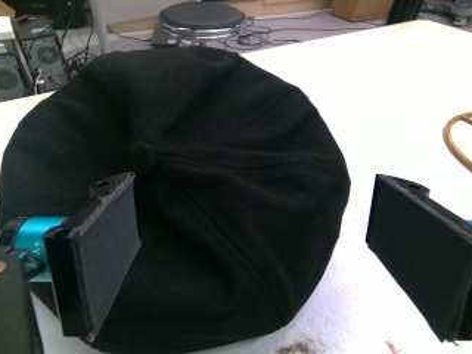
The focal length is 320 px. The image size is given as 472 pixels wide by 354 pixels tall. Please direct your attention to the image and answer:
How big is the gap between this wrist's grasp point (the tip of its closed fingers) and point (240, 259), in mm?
55

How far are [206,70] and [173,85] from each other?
0.030 metres

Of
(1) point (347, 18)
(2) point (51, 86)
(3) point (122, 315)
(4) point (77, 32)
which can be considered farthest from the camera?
(1) point (347, 18)

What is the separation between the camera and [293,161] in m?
0.184

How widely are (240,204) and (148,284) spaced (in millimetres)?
61

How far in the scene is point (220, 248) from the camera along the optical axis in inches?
6.27

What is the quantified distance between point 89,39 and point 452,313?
8.102 feet

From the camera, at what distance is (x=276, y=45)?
2292mm

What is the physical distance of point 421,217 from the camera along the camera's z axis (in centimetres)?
8.2

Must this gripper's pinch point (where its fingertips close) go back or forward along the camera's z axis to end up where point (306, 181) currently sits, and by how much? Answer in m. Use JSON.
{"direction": "forward", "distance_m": 0.064}

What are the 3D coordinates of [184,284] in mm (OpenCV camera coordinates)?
(-26, 53, 158)

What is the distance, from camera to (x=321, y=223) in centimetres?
17.3

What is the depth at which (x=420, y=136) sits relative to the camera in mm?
344

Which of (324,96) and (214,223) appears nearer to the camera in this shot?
(214,223)

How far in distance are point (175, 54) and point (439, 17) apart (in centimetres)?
365.0

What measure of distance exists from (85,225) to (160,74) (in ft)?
0.531

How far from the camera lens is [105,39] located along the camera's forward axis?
1.615 m

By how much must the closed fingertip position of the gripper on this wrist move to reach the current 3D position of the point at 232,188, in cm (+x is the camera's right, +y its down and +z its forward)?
(-0.7, -0.2, 5.6)

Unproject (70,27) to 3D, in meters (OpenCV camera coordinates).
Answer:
(-1.226, -1.107, 2.301)

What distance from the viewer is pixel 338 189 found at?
0.184 m

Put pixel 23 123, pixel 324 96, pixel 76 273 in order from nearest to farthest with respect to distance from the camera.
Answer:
pixel 76 273
pixel 23 123
pixel 324 96

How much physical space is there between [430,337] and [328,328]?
57 mm

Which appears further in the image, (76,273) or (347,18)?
(347,18)

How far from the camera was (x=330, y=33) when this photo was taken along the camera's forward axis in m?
2.562

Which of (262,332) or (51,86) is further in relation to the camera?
(51,86)

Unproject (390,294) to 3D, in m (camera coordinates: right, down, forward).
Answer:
(0.096, 0.073, 0.204)

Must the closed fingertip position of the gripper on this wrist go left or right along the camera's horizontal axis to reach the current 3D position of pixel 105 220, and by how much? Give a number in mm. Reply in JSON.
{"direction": "left", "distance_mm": 37}
